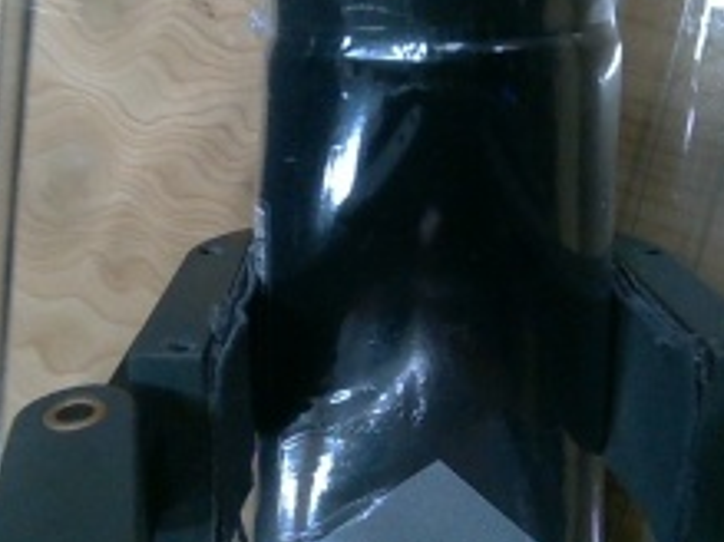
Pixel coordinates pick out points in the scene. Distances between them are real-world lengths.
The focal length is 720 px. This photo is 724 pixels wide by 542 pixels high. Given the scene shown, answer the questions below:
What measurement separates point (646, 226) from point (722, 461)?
4.8 cm

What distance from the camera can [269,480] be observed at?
84 mm

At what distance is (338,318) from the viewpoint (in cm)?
7.9

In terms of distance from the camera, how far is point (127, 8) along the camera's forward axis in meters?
0.17

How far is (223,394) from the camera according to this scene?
2.92 inches

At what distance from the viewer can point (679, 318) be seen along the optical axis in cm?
7.8

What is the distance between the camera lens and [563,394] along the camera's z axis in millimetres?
82

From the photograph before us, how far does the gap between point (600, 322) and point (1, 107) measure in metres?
0.17

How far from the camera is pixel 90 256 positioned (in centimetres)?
18.4

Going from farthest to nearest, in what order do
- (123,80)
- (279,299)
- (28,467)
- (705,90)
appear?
1. (123,80)
2. (705,90)
3. (279,299)
4. (28,467)

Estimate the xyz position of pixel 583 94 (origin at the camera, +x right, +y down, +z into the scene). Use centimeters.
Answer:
(2.4, -1.9, 7.6)

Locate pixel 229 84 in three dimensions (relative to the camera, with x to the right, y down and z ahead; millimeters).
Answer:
(-29, -41, 155)

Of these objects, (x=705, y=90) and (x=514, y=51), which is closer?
(x=514, y=51)

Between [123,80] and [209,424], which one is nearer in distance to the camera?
[209,424]

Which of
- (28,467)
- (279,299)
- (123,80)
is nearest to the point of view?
(28,467)

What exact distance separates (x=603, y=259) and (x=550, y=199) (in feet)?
0.04

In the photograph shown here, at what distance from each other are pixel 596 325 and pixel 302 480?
0.126 ft

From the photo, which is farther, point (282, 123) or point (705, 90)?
point (705, 90)

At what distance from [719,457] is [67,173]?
0.537ft

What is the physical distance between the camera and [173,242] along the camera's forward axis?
169 millimetres

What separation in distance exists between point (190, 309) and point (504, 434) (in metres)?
0.04

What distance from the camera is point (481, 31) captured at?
0.233 feet

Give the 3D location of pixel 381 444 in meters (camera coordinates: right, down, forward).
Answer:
(0.002, 0.019, 0.079)
